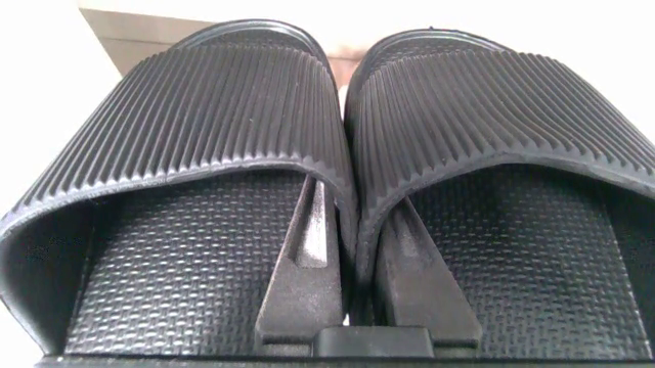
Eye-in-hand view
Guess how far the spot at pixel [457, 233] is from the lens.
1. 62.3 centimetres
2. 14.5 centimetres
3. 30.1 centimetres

2

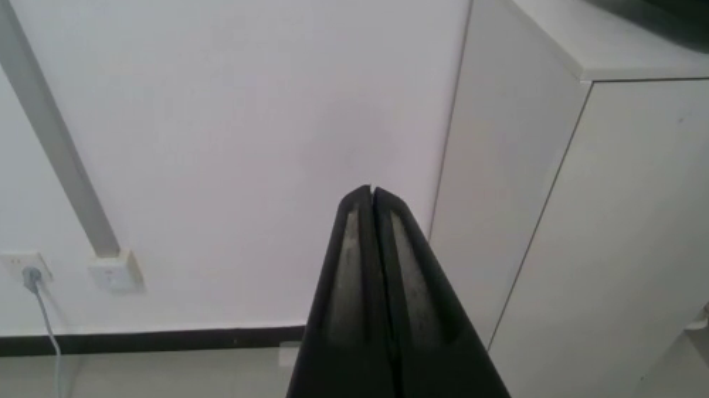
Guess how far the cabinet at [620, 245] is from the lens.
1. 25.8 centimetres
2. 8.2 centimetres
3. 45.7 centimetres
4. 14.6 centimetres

3

